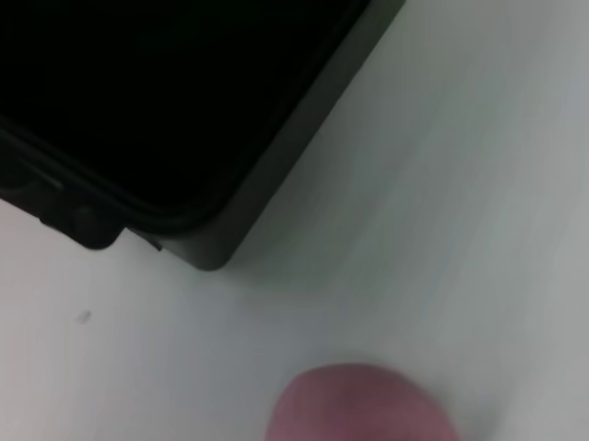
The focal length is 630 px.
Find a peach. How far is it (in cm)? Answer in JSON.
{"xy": [361, 431], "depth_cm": 22.9}
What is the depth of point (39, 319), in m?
0.26
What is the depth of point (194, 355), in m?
0.25
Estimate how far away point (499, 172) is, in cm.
25.1
